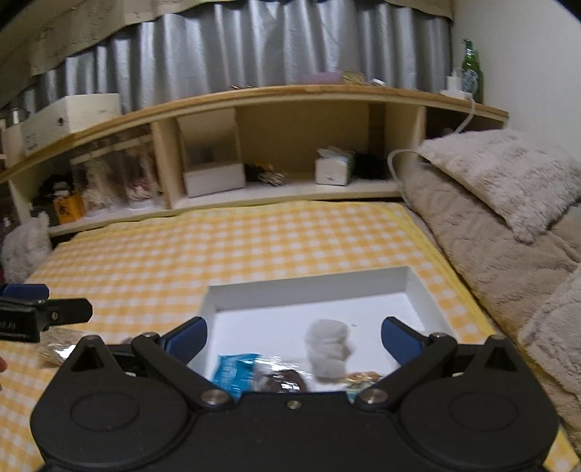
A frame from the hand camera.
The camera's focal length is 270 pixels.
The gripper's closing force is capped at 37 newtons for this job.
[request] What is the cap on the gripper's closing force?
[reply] 37 newtons.
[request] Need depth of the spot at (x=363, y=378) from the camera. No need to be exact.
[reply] Estimated at 26 cm.
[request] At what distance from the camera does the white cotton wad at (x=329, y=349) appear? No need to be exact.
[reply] The depth is 30 cm.
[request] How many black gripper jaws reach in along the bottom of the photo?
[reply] There are two black gripper jaws.
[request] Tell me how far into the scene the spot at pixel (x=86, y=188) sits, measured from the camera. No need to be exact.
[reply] Looks like 68 cm.
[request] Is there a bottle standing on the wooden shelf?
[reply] Yes, there is.
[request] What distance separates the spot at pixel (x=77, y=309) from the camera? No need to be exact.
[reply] Depth: 15 cm.
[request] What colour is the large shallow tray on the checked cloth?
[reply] The tray is white.
